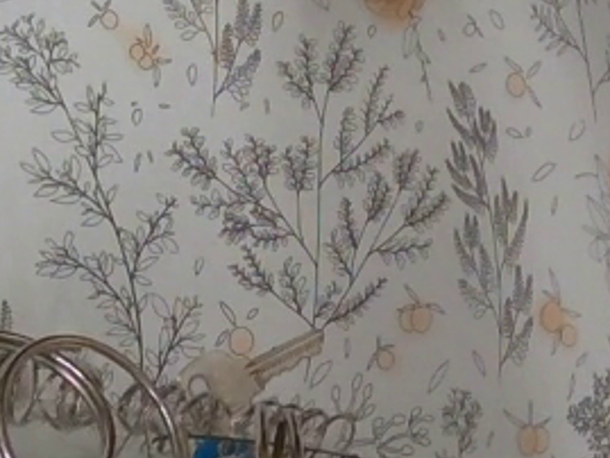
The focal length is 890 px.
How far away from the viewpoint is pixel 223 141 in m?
0.286

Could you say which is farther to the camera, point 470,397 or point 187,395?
point 470,397

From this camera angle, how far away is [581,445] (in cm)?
34.7

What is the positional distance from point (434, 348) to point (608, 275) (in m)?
0.089

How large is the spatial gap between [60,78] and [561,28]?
201 mm

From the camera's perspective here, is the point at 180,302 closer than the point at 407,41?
Yes

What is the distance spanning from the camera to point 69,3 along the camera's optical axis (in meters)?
0.266

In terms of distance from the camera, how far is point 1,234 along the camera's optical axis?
252mm

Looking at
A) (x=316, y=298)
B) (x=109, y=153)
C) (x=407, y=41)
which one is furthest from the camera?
(x=407, y=41)

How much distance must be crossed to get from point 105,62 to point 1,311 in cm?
8.2

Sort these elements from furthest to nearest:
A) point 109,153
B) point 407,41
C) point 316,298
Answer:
point 407,41 > point 316,298 > point 109,153

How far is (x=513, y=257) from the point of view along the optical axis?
1.109ft

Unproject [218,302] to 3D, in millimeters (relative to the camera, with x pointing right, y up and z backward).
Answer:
(-28, -24, -281)

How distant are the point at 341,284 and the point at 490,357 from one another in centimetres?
6.8

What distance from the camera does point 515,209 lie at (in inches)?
13.40

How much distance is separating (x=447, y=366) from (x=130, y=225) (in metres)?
0.127

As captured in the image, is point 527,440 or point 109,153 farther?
point 527,440

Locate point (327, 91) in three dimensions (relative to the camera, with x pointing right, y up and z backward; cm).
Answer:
(0.7, 4.7, -30.5)

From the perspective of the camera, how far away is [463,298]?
32.6 cm

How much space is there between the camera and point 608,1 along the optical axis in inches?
14.60

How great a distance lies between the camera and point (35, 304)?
0.836 ft

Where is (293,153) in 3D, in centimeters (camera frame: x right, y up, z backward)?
(-0.4, 2.5, -29.8)

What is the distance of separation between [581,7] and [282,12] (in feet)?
0.445
